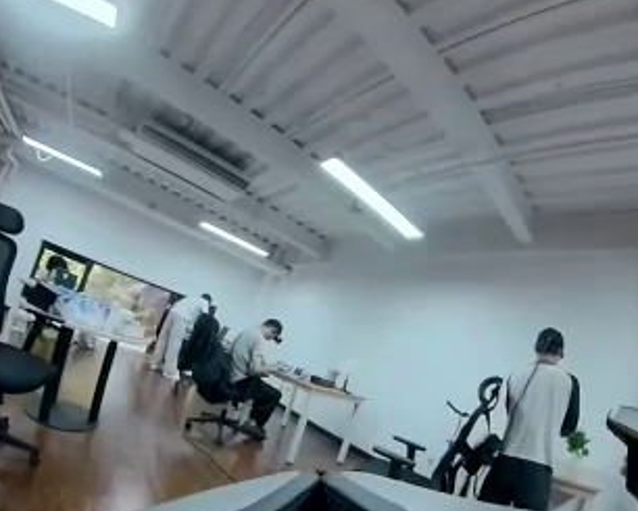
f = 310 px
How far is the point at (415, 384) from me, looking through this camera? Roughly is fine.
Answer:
About 293 centimetres from the camera.
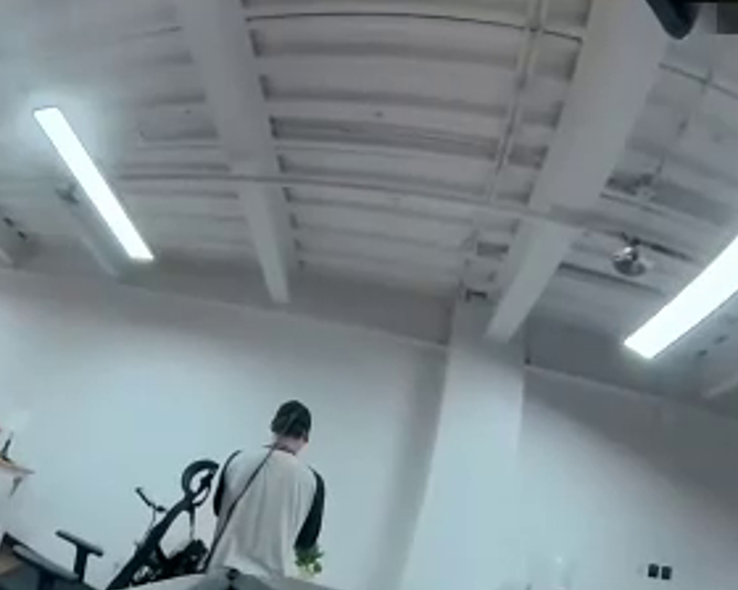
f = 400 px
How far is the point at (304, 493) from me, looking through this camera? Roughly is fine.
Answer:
About 144 centimetres from the camera.
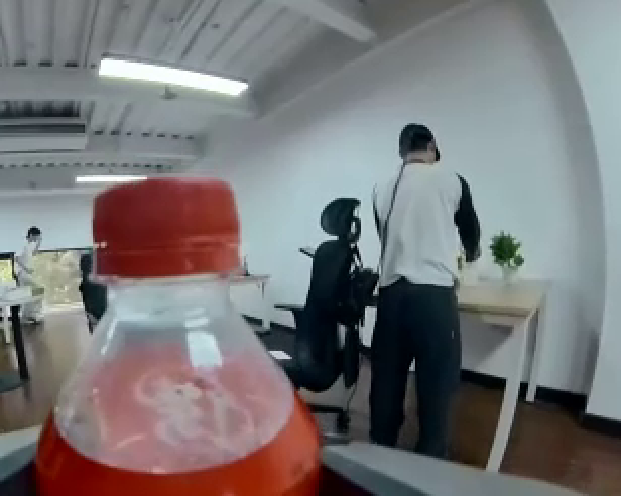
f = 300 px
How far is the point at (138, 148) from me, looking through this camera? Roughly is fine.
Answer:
About 373 centimetres from the camera.
